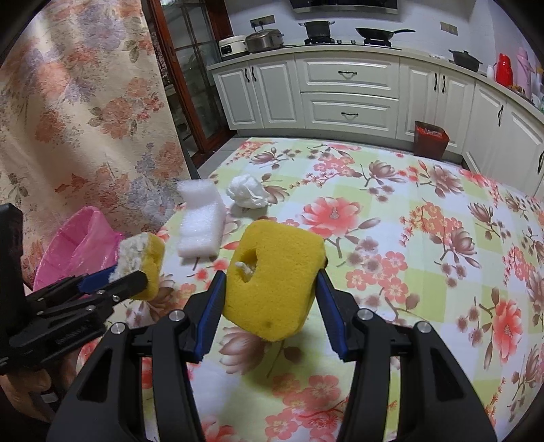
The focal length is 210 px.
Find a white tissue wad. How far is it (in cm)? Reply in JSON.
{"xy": [244, 189], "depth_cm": 27.4}
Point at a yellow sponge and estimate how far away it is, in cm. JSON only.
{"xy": [271, 306], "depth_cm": 10.4}
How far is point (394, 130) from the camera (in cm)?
124.5
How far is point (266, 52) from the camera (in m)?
1.18
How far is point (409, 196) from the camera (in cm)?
25.8
